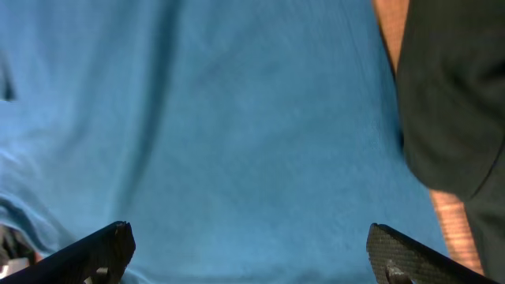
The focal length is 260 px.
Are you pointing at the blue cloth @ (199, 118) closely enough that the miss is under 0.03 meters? no
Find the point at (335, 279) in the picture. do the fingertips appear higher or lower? higher
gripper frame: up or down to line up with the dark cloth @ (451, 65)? up
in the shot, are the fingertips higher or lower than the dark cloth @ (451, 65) lower
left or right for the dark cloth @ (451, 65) right
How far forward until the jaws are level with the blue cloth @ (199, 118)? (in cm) about 17.0 centimeters
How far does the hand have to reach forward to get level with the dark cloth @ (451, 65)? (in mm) about 74 millimeters
